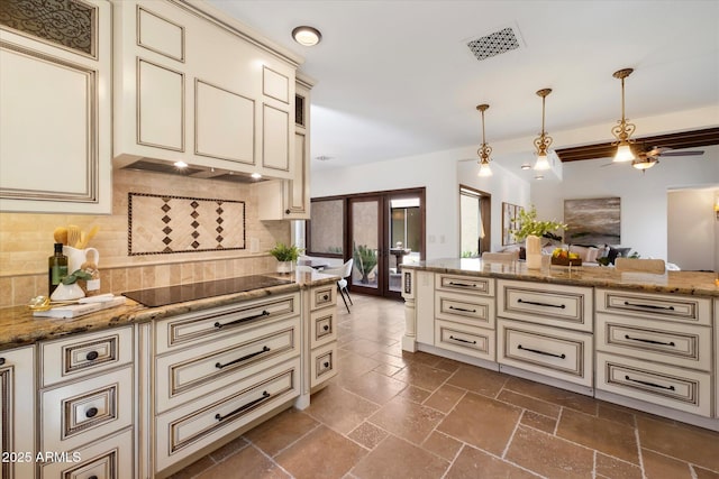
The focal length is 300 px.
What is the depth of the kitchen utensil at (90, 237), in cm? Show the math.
Opposite edges: (96, 225), (80, 247)
True size ≈ 15.5 cm
Apparent size = √((96 - 80)² + (247 - 225)²) = 27 px
Distance from the camera = focal length × true size / apparent size = 300 × 15.5 / 27 = 172.2 cm
